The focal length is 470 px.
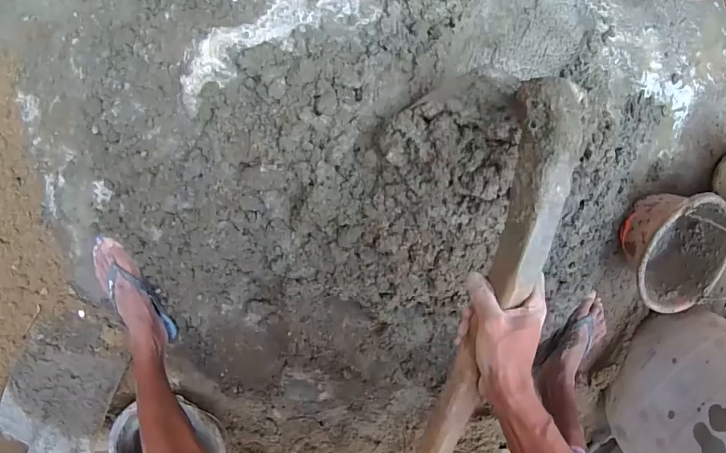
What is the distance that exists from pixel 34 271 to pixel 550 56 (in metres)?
1.032

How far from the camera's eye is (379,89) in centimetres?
63.7

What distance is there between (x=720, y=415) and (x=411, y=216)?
0.675 metres

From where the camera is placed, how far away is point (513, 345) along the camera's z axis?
436 mm

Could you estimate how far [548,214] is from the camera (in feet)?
1.454

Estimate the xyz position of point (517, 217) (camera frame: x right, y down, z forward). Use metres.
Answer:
(0.158, -0.009, 0.462)

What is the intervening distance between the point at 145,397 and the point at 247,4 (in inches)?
24.49

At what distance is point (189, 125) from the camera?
2.161 ft

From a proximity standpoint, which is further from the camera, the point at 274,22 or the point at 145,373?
the point at 145,373

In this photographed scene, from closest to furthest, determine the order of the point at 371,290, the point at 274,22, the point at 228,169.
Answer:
the point at 274,22
the point at 228,169
the point at 371,290

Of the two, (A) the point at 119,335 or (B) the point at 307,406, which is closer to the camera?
(A) the point at 119,335

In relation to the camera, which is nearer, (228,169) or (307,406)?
(228,169)

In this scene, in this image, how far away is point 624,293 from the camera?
2.977 ft

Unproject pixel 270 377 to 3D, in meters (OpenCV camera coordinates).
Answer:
(-0.192, 0.319, 0.937)

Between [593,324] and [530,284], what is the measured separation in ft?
1.818

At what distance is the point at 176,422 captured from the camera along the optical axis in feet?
2.111

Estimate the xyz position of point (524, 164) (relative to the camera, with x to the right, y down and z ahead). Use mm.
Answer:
(170, -65, 469)

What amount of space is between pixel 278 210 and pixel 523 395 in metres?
0.450

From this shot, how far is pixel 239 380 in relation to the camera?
3.005ft

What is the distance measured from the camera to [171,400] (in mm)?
699

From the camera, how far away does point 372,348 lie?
0.904m

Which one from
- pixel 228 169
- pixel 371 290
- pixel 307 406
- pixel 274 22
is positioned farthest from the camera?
pixel 307 406

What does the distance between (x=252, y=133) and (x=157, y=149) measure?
15.3 centimetres
